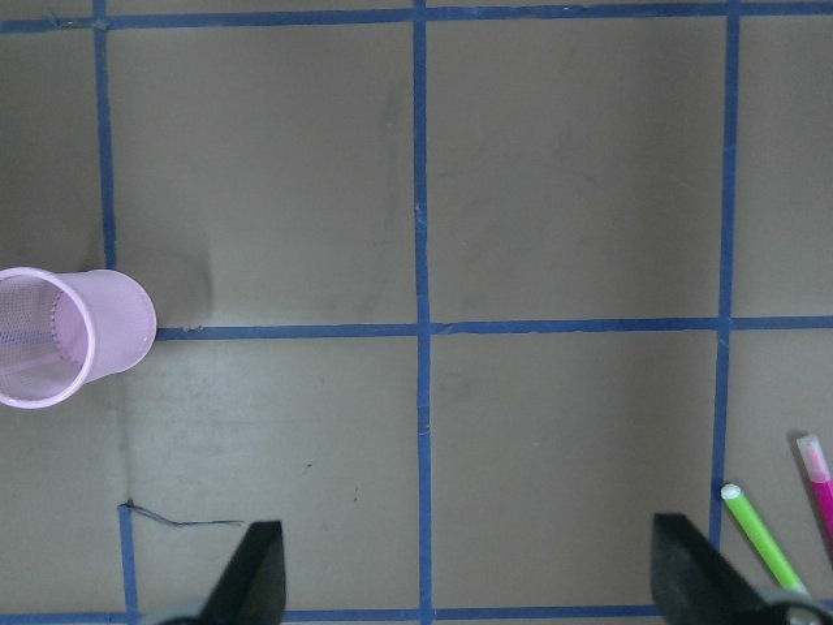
> Give the lateral move that would center the gripper on the pink pen at (808, 443).
30.0cm to the right
> how far ahead along the gripper direction is the pink pen at (808, 443)
31.7cm
